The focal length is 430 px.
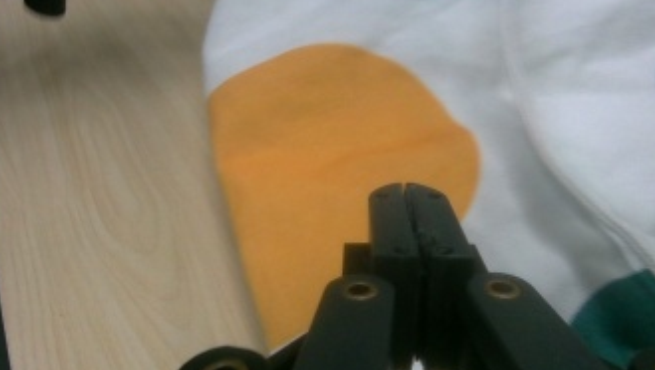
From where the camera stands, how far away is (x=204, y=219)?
8.44 inches

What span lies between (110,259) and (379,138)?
135mm

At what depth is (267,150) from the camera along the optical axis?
200mm

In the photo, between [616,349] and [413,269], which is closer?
[413,269]

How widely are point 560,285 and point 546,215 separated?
28 mm

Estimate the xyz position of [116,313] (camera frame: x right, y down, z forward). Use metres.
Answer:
(-0.088, 0.054, 0.188)

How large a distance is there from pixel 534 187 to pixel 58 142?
26.1 centimetres

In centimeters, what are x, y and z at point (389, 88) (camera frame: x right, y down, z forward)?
(2.9, -4.5, 20.0)

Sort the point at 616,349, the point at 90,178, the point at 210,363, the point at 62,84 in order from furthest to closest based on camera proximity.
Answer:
the point at 62,84 → the point at 90,178 → the point at 616,349 → the point at 210,363

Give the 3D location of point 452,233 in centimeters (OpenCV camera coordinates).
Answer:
(2.4, 0.9, 8.2)

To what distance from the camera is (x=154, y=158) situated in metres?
0.248

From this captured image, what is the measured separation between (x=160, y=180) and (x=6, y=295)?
8.1 centimetres

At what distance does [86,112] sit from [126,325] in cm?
15.8

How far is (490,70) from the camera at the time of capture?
19.7 centimetres

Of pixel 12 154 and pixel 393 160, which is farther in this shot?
pixel 12 154

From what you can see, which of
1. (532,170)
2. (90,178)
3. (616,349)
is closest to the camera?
(616,349)

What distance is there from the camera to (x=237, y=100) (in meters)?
0.211

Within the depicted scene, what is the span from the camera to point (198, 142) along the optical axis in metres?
0.251

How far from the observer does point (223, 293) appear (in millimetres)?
187

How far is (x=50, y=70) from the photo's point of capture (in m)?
0.320

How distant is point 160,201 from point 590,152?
204mm

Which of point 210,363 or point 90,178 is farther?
point 90,178

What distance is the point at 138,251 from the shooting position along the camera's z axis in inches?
8.17
